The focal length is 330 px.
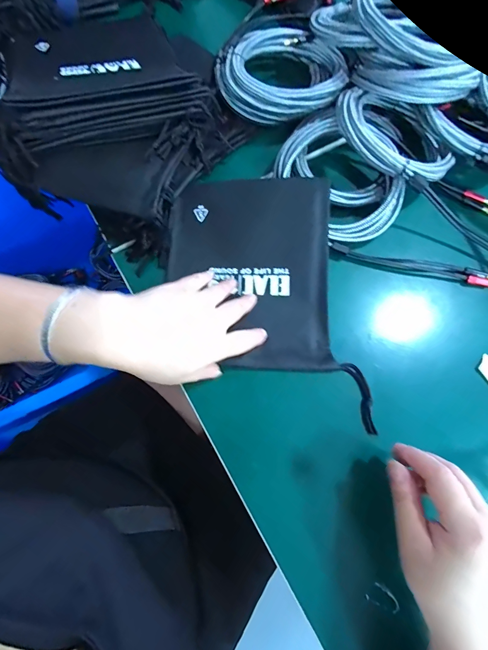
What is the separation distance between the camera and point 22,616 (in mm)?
169

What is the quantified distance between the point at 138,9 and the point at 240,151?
30.0cm

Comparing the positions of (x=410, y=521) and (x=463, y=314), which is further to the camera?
(x=463, y=314)

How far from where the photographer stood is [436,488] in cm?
23.5

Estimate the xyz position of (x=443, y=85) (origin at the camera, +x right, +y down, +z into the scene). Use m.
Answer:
(0.221, -0.266, 0.362)

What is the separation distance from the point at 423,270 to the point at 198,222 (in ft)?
0.866

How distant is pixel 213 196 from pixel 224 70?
6.50 inches

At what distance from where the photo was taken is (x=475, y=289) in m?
0.368

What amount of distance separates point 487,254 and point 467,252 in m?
0.022

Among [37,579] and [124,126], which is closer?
[37,579]

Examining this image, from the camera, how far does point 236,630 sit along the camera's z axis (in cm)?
39.8

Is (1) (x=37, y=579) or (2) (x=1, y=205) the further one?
(2) (x=1, y=205)

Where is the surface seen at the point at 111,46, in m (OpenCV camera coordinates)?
(-0.200, -0.419, 0.490)

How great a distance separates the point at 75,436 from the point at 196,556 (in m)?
0.210

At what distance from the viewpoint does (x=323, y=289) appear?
1.169ft

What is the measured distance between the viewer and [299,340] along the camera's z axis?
1.122 feet

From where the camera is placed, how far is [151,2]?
1.597 feet

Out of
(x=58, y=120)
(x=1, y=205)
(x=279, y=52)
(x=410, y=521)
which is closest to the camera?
(x=410, y=521)

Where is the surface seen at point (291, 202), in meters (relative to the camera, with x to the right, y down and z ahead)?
(0.053, -0.139, 0.368)

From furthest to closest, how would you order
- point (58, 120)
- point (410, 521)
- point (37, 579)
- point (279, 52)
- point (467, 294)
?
1. point (279, 52)
2. point (467, 294)
3. point (58, 120)
4. point (410, 521)
5. point (37, 579)

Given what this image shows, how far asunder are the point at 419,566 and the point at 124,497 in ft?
1.027

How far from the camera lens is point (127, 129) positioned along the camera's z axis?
36.2 centimetres

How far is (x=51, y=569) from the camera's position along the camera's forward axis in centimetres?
19.4
